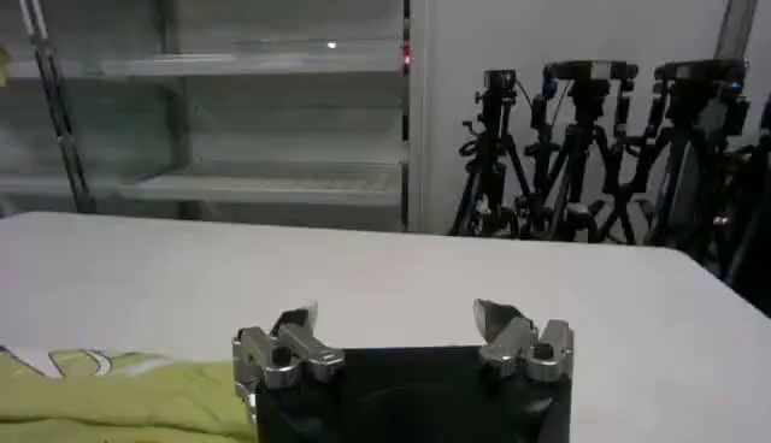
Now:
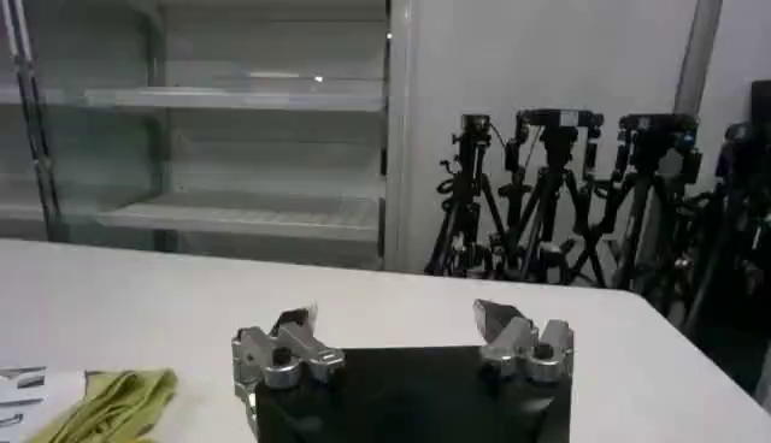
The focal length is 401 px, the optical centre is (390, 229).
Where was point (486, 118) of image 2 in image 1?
[511, 74]
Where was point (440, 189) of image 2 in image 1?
[463, 151]
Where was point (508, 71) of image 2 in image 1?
[534, 23]
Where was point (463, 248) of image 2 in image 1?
[488, 211]
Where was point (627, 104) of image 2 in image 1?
[663, 53]
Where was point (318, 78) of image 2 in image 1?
[332, 44]
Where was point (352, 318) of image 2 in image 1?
[381, 282]
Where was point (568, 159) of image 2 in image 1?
[598, 115]
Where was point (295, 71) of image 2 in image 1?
[310, 34]
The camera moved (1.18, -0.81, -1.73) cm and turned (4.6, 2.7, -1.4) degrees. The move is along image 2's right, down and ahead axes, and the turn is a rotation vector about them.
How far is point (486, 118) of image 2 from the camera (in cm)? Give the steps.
Match in image 1: (511, 74)
Lens distortion: small
Corrected for the turn = (511, 74) rotated by (-4.6, -2.7, 1.4) degrees = (491, 114)
Disparity in x = 491 − 486 = 5 px, too small to triangulate
Estimated depth ≈ 107.3 cm
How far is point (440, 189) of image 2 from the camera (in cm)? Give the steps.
Match in image 1: (463, 151)
Lens distortion: small
Corrected for the turn = (463, 151) rotated by (-4.6, -2.7, 1.4) degrees = (444, 186)
Disparity in x = 444 − 440 = 4 px, too small to triangulate
Estimated depth ≈ 137.6 cm
